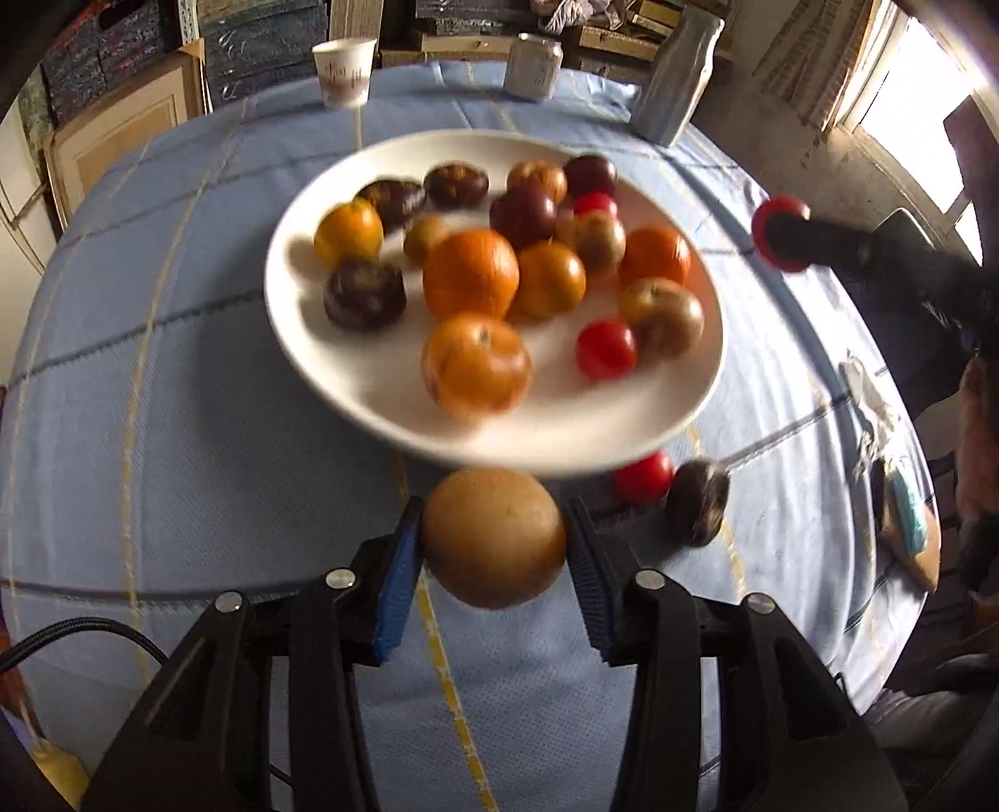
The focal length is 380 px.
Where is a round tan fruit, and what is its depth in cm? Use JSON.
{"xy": [493, 549], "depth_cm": 9.7}
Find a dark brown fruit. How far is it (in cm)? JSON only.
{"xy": [696, 509], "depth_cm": 14.5}
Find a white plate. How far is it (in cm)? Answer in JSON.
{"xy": [624, 431], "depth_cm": 16.3}
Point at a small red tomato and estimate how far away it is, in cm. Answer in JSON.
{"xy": [643, 478], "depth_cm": 15.7}
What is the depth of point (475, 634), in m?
0.139
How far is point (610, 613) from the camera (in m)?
0.071
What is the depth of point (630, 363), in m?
0.169
